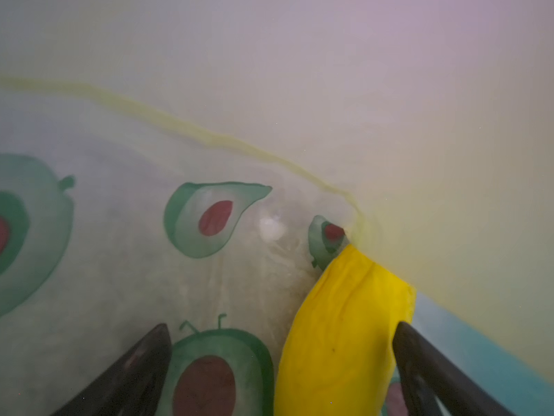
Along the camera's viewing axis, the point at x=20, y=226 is 9 cm out.
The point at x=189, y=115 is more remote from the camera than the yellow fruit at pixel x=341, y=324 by 5 cm.
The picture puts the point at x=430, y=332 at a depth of 19 cm.
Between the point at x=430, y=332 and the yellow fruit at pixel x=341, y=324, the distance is 14 cm.
